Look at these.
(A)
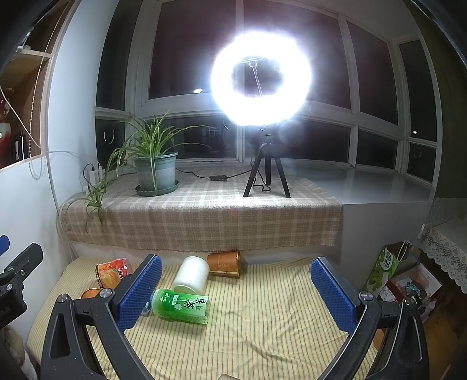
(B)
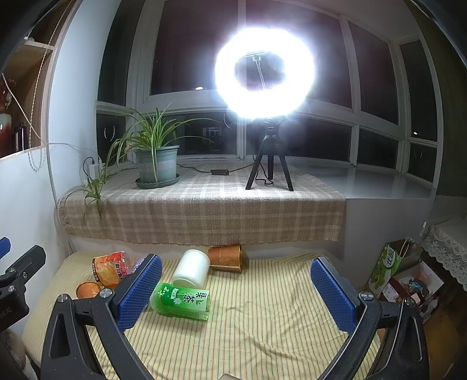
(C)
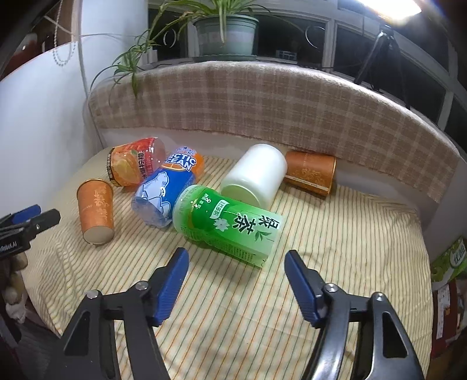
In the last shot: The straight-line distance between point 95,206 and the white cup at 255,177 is 227 mm.
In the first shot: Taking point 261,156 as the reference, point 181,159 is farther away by 678 mm.
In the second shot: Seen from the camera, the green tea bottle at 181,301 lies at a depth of 289 mm.
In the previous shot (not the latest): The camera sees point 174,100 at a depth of 951 mm.
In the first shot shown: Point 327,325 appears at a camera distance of 281 mm.
